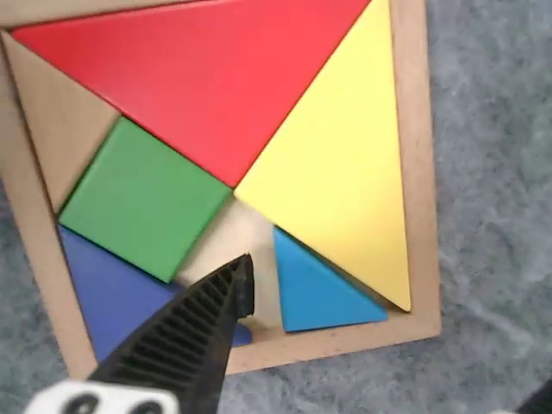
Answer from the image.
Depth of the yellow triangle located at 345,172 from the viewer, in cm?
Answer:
about 12.5 cm
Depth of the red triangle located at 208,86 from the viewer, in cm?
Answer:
about 11.7 cm
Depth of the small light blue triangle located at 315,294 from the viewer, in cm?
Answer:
about 12.9 cm
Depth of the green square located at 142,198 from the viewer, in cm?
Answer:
about 12.1 cm
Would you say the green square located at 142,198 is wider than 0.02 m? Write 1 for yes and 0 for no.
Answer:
1
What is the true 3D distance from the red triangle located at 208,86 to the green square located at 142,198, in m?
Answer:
about 0.040 m
